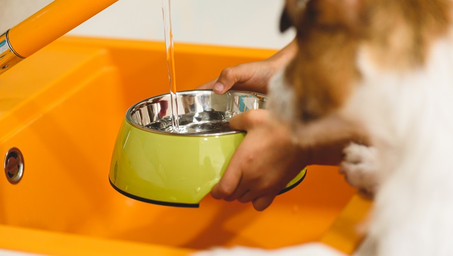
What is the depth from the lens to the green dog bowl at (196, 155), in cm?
99.0
